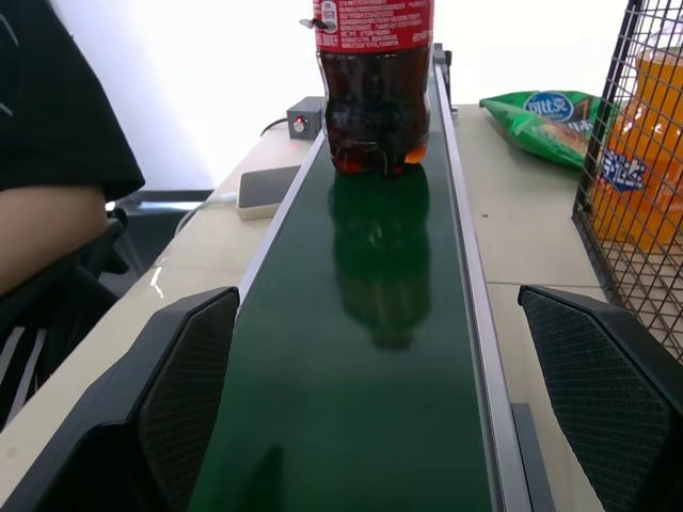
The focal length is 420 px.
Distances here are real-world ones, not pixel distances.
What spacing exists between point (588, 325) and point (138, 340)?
7.7 cm

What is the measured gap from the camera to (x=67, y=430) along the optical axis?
5.5 cm

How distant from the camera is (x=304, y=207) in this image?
0.216m

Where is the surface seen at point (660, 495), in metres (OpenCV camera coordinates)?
(0.045, 0.034, 0.058)

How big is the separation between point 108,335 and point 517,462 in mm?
248

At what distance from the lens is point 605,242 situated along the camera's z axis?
28.6cm

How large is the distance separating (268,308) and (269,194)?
0.235m

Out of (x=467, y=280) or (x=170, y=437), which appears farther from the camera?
(x=467, y=280)

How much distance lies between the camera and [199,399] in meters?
0.074

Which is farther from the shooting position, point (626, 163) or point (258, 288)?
point (626, 163)

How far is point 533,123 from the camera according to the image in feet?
1.223

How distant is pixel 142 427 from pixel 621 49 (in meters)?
0.317

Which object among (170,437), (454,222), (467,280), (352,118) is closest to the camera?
(170,437)

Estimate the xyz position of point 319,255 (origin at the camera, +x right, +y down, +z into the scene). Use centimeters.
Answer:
(-0.9, -0.1, 17.9)

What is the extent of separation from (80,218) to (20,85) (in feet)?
0.486

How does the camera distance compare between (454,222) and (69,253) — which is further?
(69,253)

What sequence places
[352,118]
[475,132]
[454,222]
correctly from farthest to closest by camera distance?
[475,132] > [352,118] > [454,222]

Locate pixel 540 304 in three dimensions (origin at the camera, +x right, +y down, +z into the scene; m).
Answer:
(0.044, 0.010, 0.092)

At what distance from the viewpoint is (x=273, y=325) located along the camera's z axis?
0.146 m

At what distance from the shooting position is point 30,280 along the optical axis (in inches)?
17.69

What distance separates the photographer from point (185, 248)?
0.334 m

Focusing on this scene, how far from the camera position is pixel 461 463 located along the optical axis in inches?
4.07

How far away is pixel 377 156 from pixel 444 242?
7.8 cm
